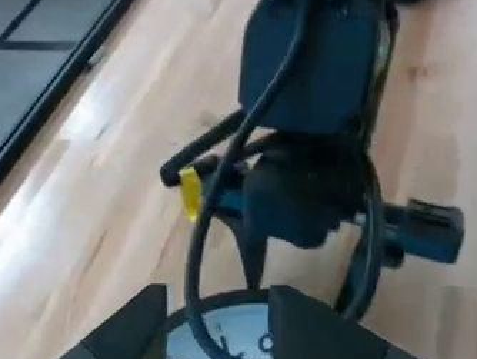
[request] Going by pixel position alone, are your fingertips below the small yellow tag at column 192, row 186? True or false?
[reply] True
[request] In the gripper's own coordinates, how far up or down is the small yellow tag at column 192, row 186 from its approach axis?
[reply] Down 0.9in
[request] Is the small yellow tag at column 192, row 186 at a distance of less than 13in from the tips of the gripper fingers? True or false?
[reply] True
